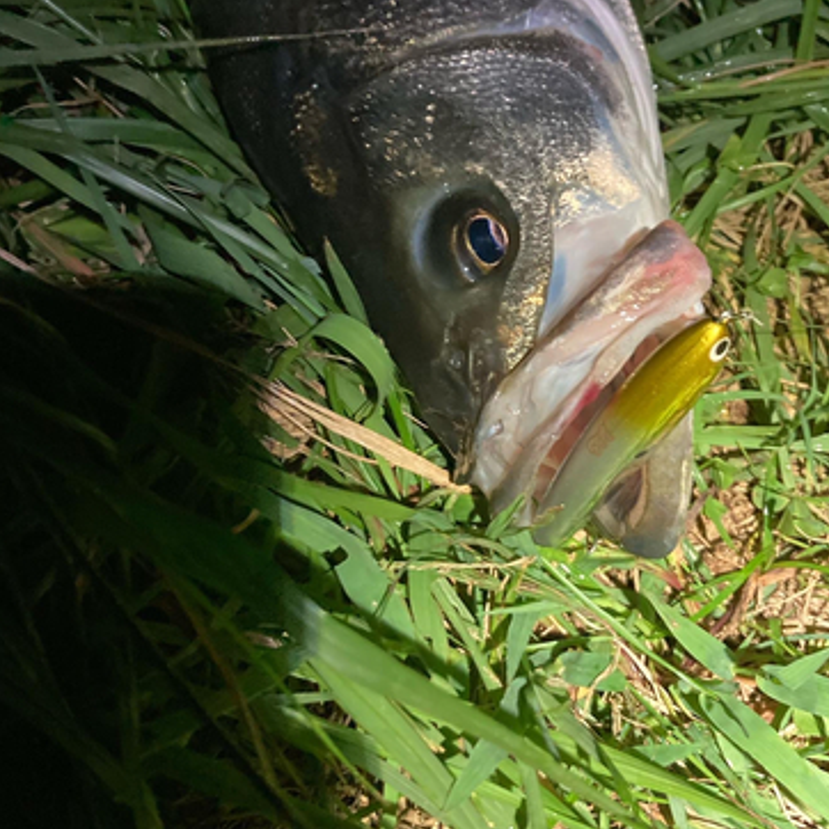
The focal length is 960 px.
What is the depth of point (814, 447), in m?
0.423
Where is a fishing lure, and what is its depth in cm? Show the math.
Pixel: (633, 422)
Edges: (534, 534), (729, 314)
Size in the image = √((729 − 534)² + (534 − 314)²) = 294 px
Real size ≈ 9.5 cm
Depth = focal length × real size / size in the image = 960 × 9.5 / 294 = 31.0 cm
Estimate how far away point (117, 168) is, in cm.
39.0
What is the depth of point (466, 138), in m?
0.336
